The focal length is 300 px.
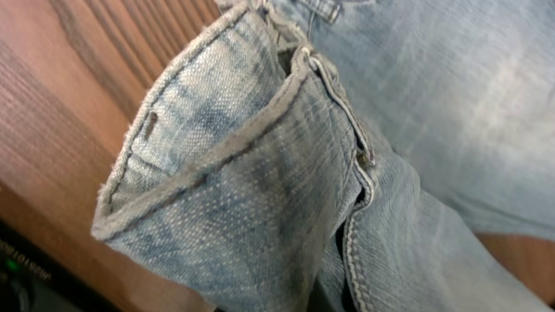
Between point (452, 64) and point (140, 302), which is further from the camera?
point (452, 64)

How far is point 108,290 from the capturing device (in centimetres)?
23.2

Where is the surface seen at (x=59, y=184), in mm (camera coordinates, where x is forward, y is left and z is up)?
(204, 148, -19)

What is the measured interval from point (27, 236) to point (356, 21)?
0.929 ft

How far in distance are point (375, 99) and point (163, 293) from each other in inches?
9.44

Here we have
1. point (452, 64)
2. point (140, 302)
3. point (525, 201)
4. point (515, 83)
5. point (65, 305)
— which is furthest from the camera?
point (525, 201)

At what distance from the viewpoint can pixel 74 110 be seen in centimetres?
19.4

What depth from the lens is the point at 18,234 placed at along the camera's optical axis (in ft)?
0.666

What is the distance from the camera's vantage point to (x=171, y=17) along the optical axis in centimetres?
19.5

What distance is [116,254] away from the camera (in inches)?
8.96

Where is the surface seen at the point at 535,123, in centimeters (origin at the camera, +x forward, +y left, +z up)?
(31.7, -27.6, 3.4)

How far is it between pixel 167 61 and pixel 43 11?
7.2 cm

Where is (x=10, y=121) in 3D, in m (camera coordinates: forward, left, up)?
(0.186, 0.166, 0.022)

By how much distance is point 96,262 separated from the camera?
0.225m

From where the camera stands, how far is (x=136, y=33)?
19.2cm

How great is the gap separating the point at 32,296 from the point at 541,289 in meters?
0.566

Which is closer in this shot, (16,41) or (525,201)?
(16,41)

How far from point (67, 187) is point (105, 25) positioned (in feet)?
0.363

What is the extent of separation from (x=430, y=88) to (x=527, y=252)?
0.909 feet

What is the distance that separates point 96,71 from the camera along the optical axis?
19.2 centimetres

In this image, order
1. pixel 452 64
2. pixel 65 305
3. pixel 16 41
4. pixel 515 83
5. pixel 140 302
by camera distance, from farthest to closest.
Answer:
1. pixel 515 83
2. pixel 452 64
3. pixel 140 302
4. pixel 65 305
5. pixel 16 41

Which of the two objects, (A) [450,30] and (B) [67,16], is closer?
(B) [67,16]

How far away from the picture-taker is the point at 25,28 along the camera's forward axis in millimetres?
176
